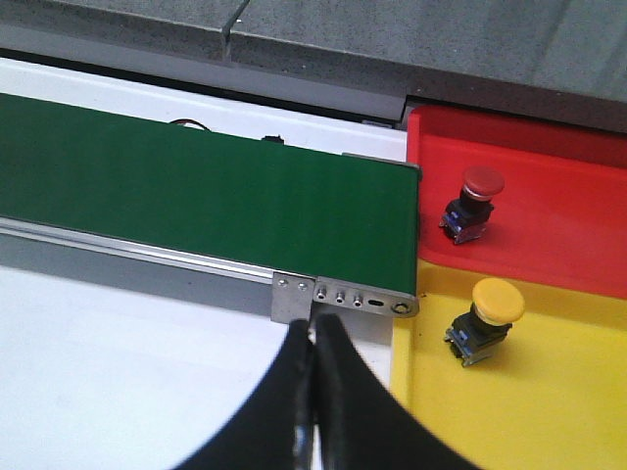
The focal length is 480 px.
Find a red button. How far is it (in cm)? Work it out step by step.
Position in the image: (482, 180)
Edge pixels: (464, 182), (504, 182)
Apparent span = 504 - 464 = 40 px
Actual span ~ 3.5 cm
Distance = focal length * actual span / apparent span = 480 * 3.5 / 40 = 42.0 cm
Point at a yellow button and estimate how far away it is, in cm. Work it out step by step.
Position in the image: (500, 303)
Edge pixels: (473, 301), (524, 301)
Apparent span = 524 - 473 = 51 px
Actual span ~ 3.6 cm
Distance = focal length * actual span / apparent span = 480 * 3.6 / 51 = 33.9 cm
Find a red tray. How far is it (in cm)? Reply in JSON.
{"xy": [555, 232], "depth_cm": 51.4}
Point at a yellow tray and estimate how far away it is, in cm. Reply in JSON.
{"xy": [541, 405], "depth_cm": 38.3}
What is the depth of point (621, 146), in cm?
57.6
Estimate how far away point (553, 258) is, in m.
0.486
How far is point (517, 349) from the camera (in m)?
0.416
